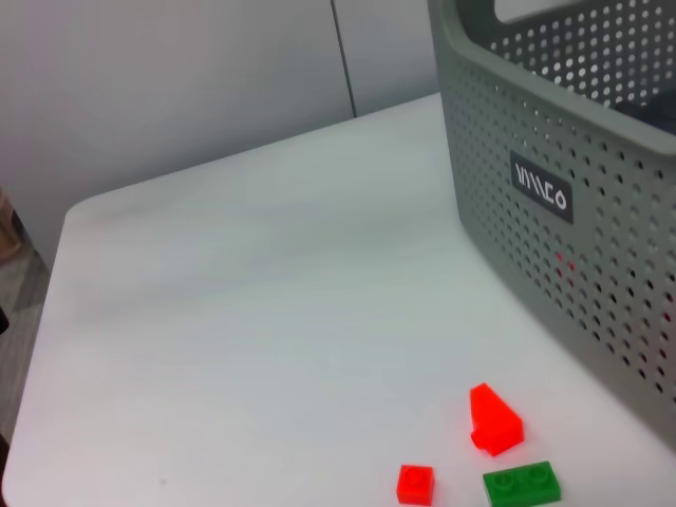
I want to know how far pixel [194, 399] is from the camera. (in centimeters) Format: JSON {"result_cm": 39.3}
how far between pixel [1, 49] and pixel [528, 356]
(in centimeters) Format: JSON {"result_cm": 57.2}
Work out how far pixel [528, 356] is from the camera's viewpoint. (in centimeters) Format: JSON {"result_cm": 36.4}
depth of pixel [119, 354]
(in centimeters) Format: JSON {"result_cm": 44.8}
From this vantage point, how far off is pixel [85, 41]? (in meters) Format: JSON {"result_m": 0.638}
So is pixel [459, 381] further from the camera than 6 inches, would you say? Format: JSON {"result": true}
